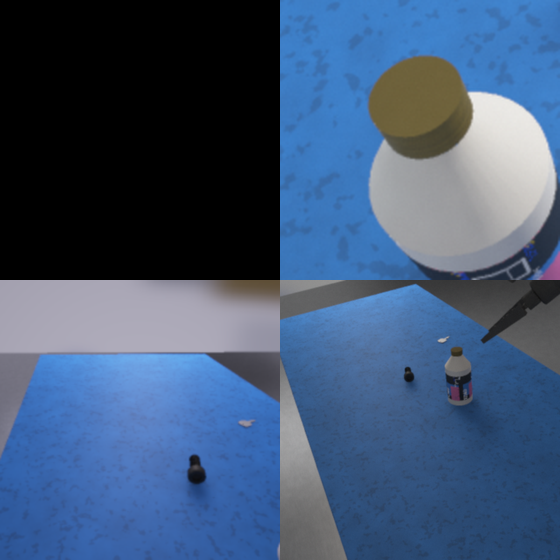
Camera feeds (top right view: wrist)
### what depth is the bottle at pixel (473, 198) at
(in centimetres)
About 21.1cm

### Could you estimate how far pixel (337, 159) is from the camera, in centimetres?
About 39.4cm

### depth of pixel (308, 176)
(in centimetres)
About 39.4cm

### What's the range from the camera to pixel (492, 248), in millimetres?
About 218mm

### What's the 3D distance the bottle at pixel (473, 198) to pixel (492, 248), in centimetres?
About 2.0cm

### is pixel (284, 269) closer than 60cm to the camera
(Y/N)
Y

